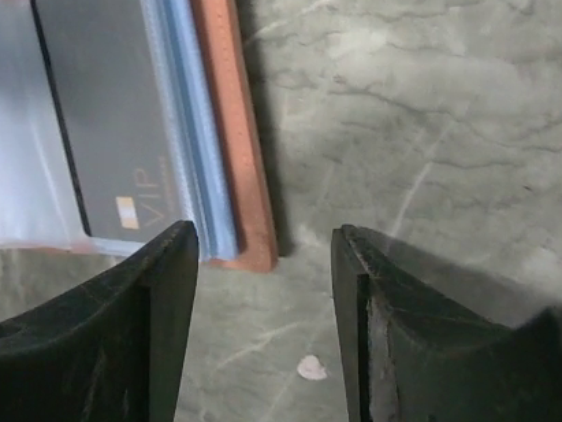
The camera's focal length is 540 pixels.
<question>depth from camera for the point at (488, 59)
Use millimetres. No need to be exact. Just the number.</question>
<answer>118</answer>
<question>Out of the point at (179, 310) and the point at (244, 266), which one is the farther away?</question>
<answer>point at (244, 266)</answer>
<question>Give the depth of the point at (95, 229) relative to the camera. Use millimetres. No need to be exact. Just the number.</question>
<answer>192</answer>
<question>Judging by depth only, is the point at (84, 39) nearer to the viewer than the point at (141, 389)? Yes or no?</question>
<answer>No.</answer>
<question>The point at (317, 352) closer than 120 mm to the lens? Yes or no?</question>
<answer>No.</answer>
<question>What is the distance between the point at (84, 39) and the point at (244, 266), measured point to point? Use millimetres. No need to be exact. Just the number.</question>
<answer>87</answer>
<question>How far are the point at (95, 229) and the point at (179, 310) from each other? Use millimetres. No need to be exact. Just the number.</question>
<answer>72</answer>
